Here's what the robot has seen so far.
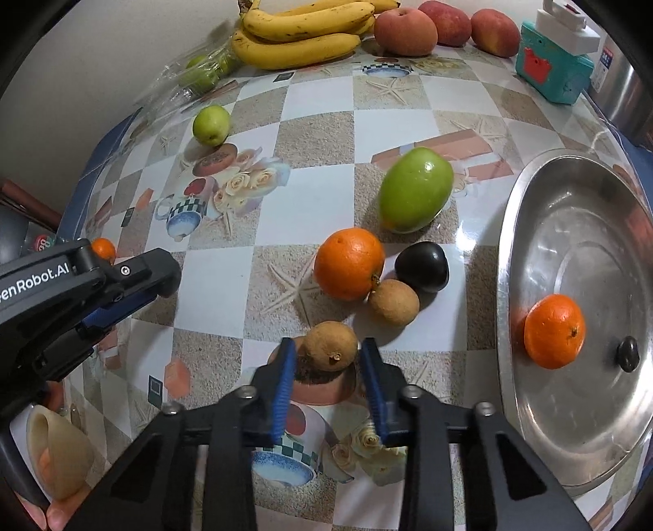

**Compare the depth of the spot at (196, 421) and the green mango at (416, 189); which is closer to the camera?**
spot at (196, 421)

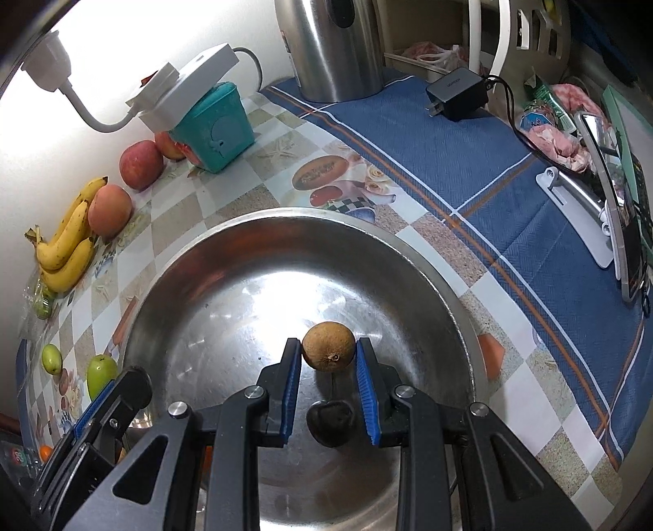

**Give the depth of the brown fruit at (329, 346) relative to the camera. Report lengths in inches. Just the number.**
4.5

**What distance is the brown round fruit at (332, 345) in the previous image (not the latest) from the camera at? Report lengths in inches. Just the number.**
4.5

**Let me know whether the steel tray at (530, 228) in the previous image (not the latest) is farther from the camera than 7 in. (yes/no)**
No

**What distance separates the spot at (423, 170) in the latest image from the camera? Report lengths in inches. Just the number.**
7.5

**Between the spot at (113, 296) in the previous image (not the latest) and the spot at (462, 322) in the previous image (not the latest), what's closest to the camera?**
spot at (113, 296) in the previous image (not the latest)

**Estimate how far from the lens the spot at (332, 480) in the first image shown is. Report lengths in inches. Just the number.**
4.5

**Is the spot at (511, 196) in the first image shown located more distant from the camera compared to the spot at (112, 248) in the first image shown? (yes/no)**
No

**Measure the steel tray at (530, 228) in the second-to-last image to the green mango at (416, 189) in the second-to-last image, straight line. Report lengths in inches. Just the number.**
3.3

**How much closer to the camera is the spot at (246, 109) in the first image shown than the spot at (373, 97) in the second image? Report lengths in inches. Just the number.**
2.0

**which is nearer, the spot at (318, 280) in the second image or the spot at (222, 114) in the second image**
spot at (318, 280) in the second image

